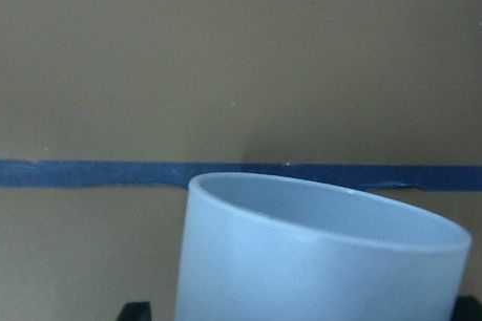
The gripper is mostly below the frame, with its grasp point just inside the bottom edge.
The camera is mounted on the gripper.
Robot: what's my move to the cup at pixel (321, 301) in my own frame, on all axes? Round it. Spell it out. Right zero centimetres, up two centimetres, back five centimetres
